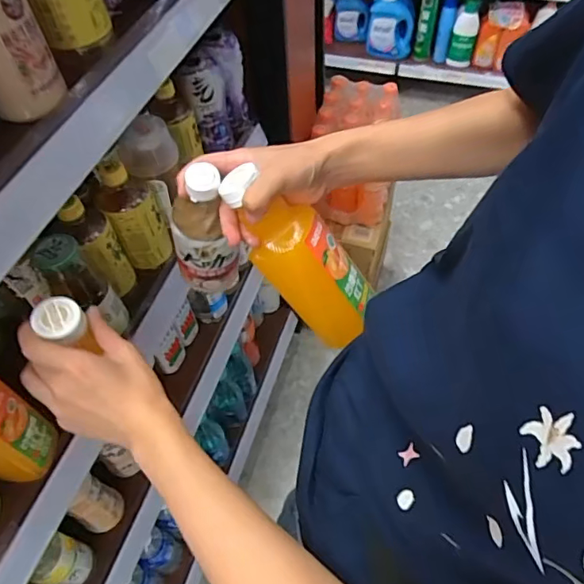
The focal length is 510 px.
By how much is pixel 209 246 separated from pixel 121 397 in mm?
167

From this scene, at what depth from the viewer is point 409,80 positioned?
238.6cm

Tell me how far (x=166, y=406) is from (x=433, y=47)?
2406 millimetres

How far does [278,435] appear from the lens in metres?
1.445

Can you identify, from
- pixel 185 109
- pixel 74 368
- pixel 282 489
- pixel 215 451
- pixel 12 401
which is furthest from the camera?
pixel 282 489

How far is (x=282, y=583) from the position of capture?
0.301m

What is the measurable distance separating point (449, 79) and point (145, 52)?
218.3 cm

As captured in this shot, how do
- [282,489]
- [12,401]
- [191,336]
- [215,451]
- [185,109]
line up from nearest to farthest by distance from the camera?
[12,401] → [185,109] → [191,336] → [215,451] → [282,489]

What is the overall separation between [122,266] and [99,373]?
30.4 centimetres

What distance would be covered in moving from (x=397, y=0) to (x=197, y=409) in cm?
200.8

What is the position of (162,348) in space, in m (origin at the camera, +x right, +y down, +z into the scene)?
(-0.239, 0.105, 0.933)

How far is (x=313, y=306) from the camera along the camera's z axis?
487 millimetres

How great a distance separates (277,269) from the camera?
468 millimetres

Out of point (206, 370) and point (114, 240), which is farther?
point (206, 370)

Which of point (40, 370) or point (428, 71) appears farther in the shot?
point (428, 71)

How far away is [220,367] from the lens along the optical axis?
105.8 centimetres

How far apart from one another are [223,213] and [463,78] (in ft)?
7.563

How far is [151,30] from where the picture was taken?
0.541 meters

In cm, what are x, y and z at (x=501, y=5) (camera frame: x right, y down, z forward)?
(87.3, -119.5, 211.4)

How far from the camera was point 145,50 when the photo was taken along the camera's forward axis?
52.2 cm

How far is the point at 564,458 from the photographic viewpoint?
17.0 cm

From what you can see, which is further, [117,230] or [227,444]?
[227,444]

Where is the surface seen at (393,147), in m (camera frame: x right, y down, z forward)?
(0.089, -0.127, 0.447)
